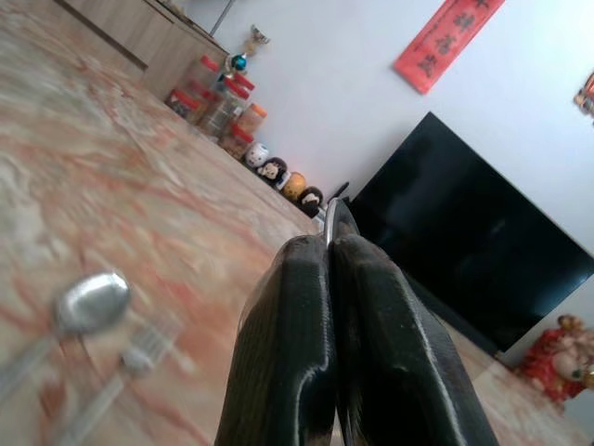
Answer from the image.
Prompt: Need to know if the point at 204,212 is further from the camera than the point at 70,311. Reply YES or NO.
Response: YES.

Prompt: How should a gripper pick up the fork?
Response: Close gently around the middle of its handle, keeping clear of the prongs.

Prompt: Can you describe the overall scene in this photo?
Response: A dark gripper reaches over a marble-patterned table in a tilted view of a room with pale walls. Metal cutlery lies on the table nearby, with jars and small round-headed figures further back. A large black screen stands on the right, and a red banner with writing hangs on the wall.

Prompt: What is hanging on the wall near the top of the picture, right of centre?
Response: A red banner with dark characters

